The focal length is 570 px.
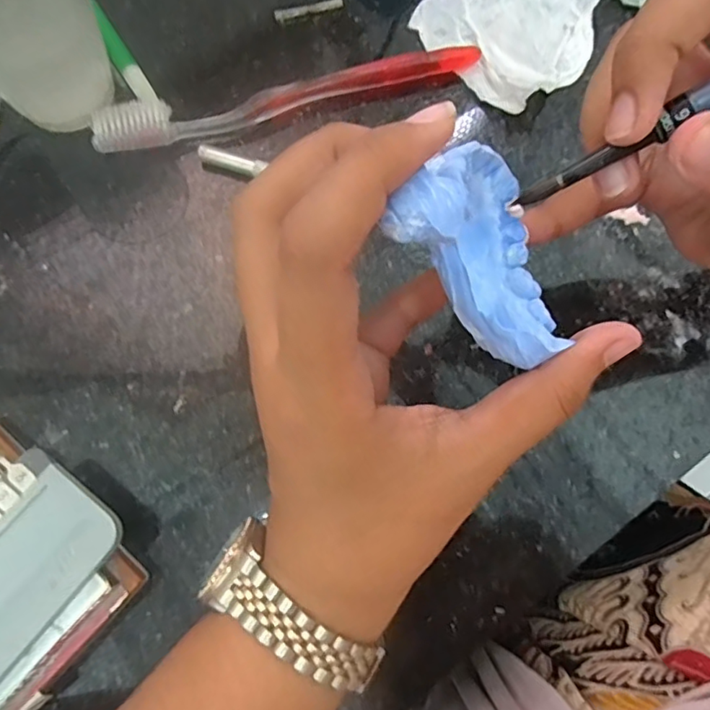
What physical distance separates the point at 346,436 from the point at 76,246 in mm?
184

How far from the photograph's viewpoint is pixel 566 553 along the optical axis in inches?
9.04

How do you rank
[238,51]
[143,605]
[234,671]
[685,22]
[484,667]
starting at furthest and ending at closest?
[238,51]
[484,667]
[143,605]
[234,671]
[685,22]

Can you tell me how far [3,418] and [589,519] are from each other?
24.7cm

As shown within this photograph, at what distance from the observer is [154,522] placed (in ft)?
0.749

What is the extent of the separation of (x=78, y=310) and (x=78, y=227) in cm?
4.0

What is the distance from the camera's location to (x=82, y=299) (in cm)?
25.1

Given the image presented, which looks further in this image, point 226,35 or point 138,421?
point 226,35

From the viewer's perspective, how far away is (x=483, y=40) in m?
0.288

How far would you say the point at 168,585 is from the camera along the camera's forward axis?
22.2 cm

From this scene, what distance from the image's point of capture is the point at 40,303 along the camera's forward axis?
0.822 feet

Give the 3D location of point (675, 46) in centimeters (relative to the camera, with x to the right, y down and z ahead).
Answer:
(7.7, -7.4, 13.6)

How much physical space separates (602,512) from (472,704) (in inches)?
3.63

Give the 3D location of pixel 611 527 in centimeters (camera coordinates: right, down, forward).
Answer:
(10.5, 7.1, 23.2)

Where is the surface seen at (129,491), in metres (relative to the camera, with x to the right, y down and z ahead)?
(-0.092, 0.056, 0.232)

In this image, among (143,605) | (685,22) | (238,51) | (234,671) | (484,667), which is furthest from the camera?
(238,51)

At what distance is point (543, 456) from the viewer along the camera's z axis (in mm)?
240

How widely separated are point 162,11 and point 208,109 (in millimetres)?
64

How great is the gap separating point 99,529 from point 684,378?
0.246 metres

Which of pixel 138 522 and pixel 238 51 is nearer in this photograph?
pixel 138 522

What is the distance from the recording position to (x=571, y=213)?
18.4 cm

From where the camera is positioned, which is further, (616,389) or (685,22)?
(616,389)

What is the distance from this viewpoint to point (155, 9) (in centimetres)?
29.2
